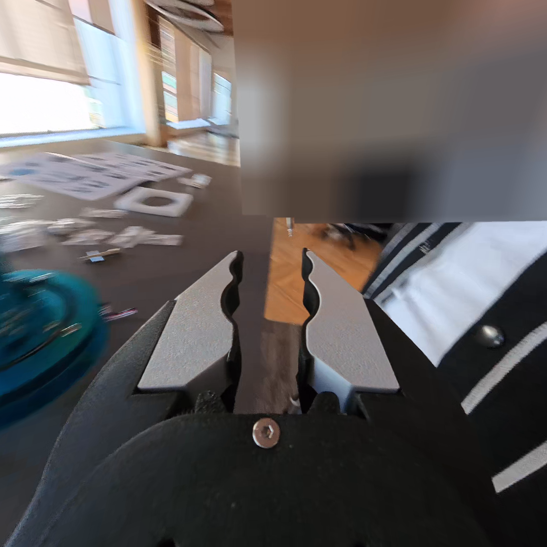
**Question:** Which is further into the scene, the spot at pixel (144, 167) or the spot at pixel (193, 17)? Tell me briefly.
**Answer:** I'd go with the spot at pixel (193, 17).

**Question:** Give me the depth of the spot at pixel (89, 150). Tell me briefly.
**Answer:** Maybe 79.9 cm.

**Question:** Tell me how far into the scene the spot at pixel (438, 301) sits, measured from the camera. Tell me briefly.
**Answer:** Depth: 21.3 cm.

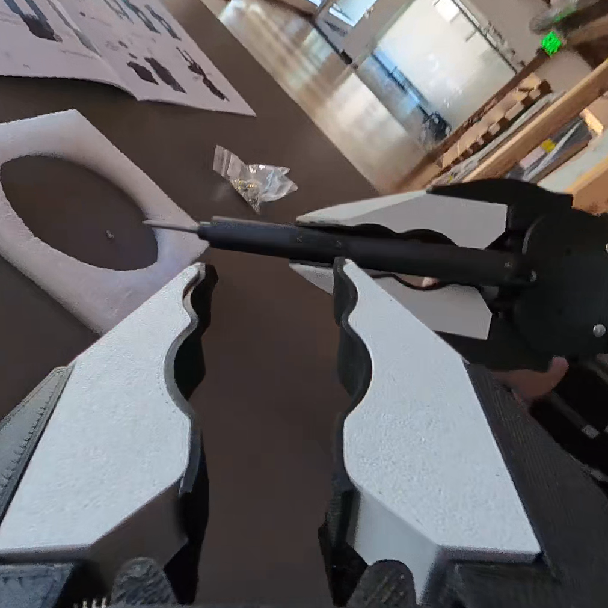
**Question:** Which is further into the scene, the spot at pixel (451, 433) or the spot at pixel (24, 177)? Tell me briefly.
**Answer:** I'd go with the spot at pixel (24, 177).

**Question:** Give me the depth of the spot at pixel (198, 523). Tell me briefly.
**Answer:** Maybe 19.1 cm.

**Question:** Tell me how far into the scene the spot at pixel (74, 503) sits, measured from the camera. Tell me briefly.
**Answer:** Depth: 6.7 cm.

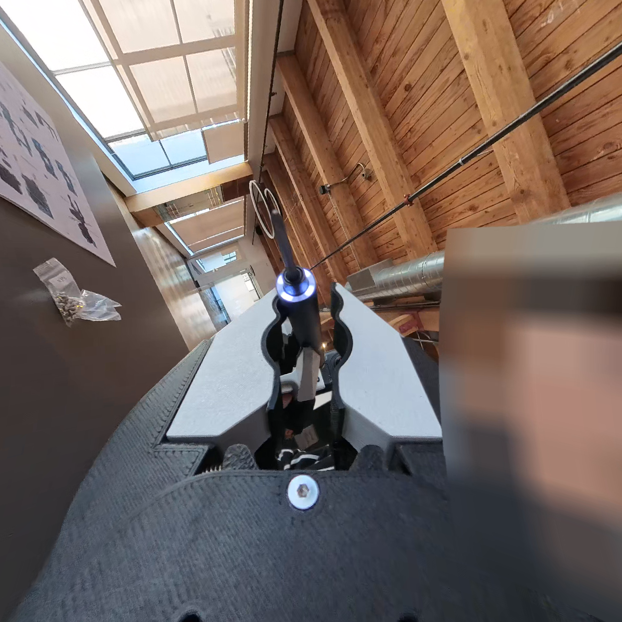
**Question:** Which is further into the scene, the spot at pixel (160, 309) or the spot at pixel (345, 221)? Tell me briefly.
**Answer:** I'd go with the spot at pixel (345, 221).

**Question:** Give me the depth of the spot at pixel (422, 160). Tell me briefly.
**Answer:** Maybe 265.3 cm.

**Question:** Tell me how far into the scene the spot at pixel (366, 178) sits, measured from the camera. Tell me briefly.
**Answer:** Depth: 345.4 cm.

